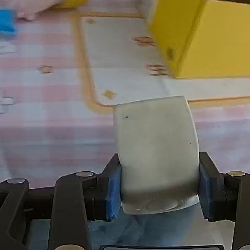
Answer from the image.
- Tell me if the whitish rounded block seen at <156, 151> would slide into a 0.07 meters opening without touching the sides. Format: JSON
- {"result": true}
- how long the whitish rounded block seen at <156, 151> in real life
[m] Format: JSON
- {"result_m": 0.055}
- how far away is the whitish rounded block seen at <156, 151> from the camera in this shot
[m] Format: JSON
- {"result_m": 0.139}
